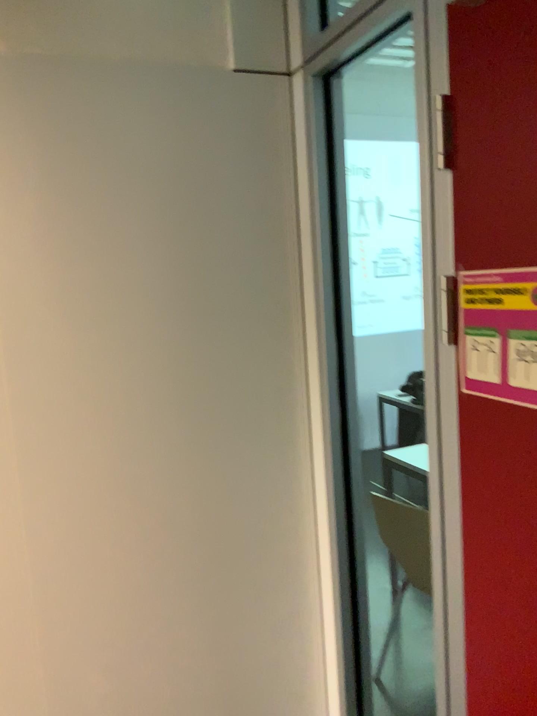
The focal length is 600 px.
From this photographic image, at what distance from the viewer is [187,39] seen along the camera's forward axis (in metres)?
1.43

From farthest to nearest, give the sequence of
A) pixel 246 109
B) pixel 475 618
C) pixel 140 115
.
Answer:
1. pixel 246 109
2. pixel 140 115
3. pixel 475 618

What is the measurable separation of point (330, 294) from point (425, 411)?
19.0 inches

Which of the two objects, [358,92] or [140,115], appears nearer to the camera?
[140,115]

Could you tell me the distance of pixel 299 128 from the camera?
151 centimetres

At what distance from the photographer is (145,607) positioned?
1480mm

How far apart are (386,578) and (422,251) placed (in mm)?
1032

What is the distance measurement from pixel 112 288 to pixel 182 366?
25cm

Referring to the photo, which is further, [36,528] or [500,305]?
[36,528]

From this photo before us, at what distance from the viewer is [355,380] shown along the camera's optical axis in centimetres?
156

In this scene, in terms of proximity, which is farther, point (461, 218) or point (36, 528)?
point (36, 528)

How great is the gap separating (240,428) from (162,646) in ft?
1.91

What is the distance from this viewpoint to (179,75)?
141 cm

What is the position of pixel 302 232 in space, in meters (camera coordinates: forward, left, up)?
(1.53, -0.09, 0.30)

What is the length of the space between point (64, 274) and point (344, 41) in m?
0.80

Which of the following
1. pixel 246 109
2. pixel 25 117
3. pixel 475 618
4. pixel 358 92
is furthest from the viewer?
pixel 358 92

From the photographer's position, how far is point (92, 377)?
1.39 m

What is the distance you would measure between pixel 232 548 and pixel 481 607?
27.2 inches

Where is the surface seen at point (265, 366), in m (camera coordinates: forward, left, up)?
(1.56, 0.00, -0.04)

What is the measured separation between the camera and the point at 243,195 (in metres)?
1.49

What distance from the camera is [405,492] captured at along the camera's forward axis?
170cm

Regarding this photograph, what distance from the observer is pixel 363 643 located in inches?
64.6

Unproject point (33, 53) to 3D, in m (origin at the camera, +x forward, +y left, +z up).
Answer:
(1.30, 0.51, 0.65)
